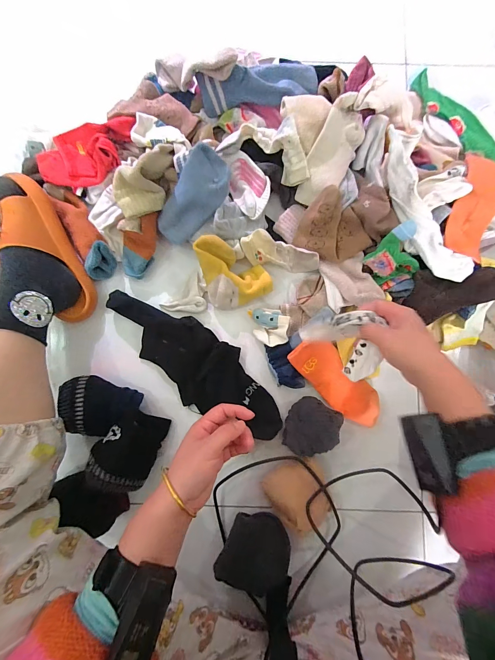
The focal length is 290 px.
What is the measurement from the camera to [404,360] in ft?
1.075

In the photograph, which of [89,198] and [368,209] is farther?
[89,198]

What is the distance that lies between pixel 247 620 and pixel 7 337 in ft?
1.719

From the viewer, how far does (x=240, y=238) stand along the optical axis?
0.466 m

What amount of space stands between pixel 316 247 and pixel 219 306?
183 mm

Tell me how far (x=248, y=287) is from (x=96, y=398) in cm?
28.5

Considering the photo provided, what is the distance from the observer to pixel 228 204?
18.77 inches

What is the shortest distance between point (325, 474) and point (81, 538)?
1.169ft

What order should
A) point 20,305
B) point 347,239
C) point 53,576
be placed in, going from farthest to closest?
point 347,239, point 20,305, point 53,576

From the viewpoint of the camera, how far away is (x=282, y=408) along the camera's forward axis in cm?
48.2

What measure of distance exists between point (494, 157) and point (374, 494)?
0.620 metres

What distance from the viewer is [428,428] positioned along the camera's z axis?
27.5 centimetres

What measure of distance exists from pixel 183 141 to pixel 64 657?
0.611 meters

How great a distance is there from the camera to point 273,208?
524 mm

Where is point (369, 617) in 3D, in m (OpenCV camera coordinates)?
(0.154, 0.361, 0.369)

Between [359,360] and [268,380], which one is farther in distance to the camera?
[268,380]

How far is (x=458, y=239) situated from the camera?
45.8 centimetres

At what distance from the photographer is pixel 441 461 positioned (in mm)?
266

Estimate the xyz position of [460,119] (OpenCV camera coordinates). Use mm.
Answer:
(368, -363, 507)

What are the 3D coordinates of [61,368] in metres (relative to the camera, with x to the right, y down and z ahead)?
(-0.307, 0.064, 0.485)

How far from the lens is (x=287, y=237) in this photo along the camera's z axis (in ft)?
1.629

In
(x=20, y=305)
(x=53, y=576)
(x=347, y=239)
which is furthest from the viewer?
(x=347, y=239)
